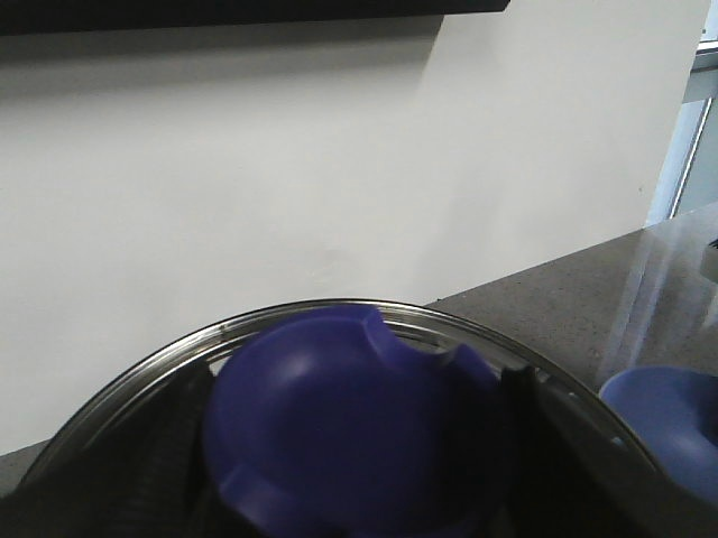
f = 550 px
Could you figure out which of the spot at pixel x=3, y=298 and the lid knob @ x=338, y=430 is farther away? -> spot at pixel x=3, y=298
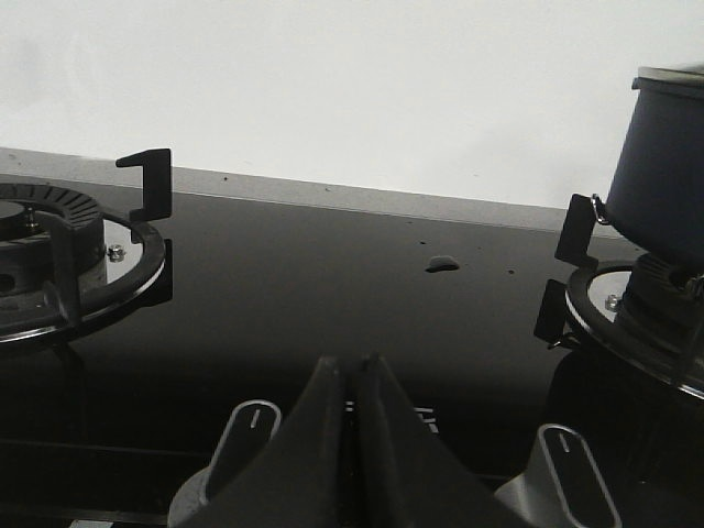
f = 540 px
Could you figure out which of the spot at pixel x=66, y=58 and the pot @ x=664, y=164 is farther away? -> spot at pixel x=66, y=58
